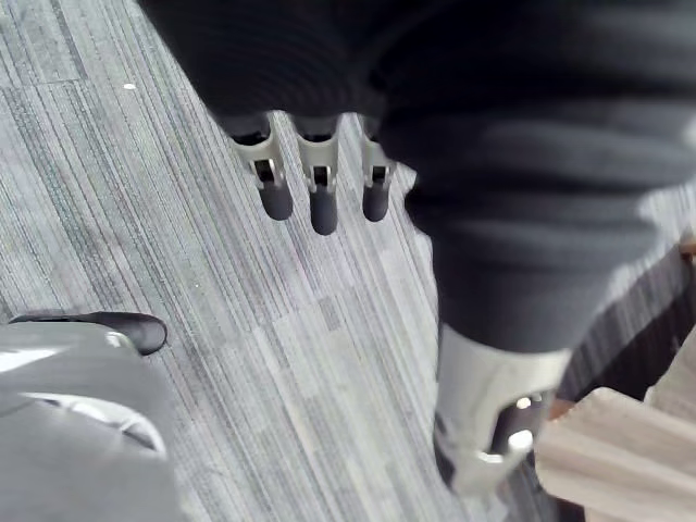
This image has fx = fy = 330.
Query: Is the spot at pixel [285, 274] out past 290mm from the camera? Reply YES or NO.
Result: YES.
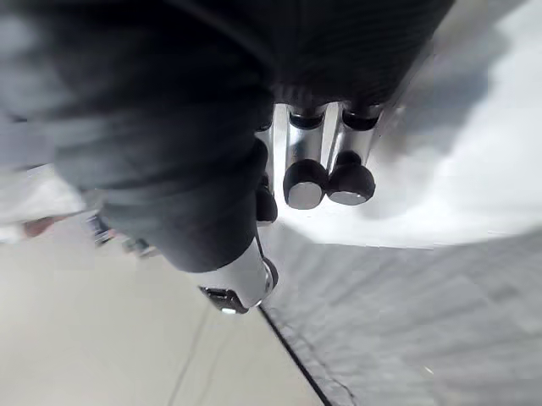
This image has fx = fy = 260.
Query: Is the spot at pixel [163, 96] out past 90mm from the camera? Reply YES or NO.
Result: NO.
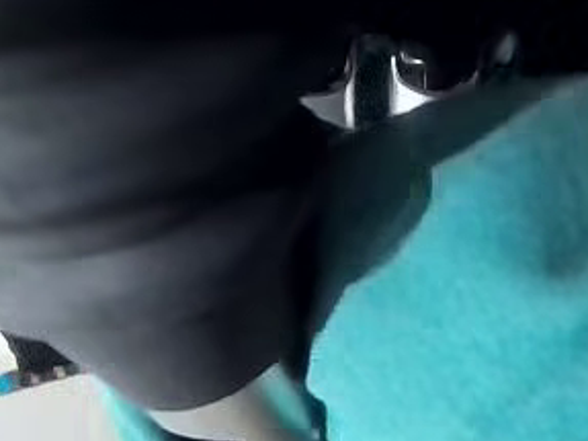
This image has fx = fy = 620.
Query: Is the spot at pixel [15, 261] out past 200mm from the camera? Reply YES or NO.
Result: NO.
